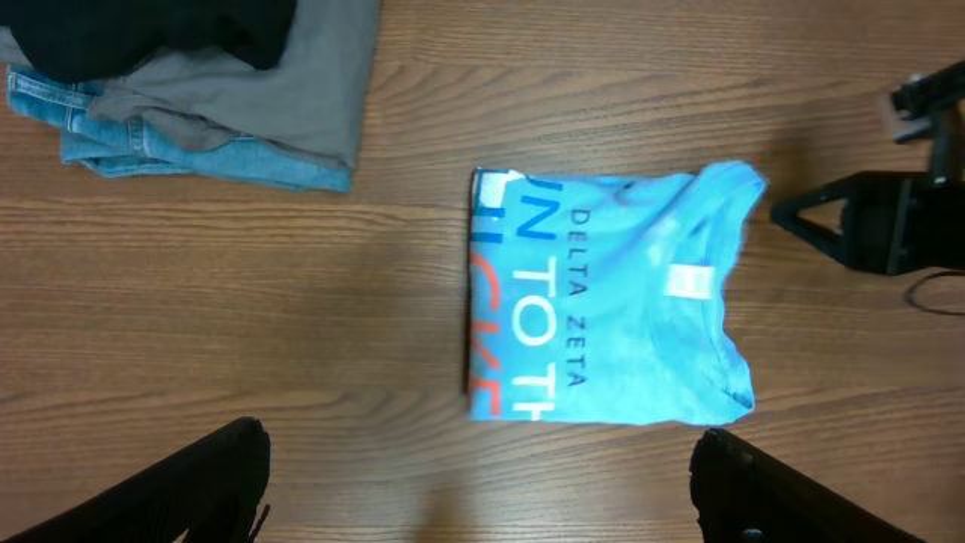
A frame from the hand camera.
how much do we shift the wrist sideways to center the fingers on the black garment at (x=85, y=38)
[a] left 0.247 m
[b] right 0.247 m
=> a
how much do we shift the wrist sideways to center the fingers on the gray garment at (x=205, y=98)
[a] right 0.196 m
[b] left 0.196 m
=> b
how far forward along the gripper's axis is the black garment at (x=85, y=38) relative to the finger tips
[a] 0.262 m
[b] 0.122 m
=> a
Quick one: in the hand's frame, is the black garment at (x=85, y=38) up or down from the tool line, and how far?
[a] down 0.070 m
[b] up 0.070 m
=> b
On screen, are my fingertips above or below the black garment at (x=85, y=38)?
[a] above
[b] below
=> b
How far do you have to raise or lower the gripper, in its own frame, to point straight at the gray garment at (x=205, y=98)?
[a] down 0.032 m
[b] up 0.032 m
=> b
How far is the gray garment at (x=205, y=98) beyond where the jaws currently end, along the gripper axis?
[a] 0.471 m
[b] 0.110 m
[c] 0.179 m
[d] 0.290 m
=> d
